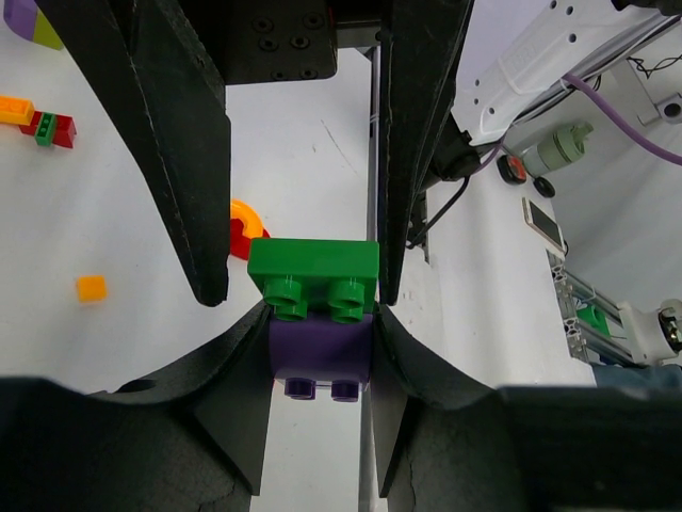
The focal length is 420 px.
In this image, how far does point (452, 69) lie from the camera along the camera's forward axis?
8.8 centimetres

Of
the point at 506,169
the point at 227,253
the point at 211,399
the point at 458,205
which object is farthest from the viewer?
the point at 506,169

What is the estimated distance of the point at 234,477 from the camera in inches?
3.42

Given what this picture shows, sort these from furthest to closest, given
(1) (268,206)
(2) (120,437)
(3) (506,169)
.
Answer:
(3) (506,169)
(1) (268,206)
(2) (120,437)

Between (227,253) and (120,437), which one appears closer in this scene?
(120,437)

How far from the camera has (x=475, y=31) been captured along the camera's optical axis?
2.343ft

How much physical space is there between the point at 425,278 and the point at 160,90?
0.503 metres

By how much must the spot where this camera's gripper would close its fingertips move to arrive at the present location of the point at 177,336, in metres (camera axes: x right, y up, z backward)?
(-0.121, -0.043, -0.176)

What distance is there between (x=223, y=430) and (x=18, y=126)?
335mm

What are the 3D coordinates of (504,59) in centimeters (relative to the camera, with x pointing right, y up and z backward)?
(16.5, 19.9, -41.4)

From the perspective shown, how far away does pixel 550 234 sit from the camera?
36.65 inches

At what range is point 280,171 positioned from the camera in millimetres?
468

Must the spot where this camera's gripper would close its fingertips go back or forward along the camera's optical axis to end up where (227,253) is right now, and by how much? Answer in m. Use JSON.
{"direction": "back", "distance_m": 0.022}

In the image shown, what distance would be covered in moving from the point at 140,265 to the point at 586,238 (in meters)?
1.350

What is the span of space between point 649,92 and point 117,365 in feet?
3.140

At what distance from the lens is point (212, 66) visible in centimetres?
12.7

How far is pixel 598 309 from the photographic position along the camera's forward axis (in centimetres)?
93.3

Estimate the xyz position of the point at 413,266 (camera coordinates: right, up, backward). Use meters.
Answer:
(0.099, -0.010, -0.559)

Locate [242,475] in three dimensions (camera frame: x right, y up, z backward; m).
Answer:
(-0.022, -0.048, -0.093)

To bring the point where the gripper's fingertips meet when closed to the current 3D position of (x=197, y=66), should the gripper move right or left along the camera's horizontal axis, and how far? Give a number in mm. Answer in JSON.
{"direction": "left", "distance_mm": 33}

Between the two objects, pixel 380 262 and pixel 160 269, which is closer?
pixel 380 262

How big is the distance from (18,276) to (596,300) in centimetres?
101.3

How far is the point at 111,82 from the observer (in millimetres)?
89

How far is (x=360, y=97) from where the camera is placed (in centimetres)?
64.2

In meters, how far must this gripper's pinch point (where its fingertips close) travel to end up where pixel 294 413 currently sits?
0.249

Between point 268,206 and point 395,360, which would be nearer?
point 395,360
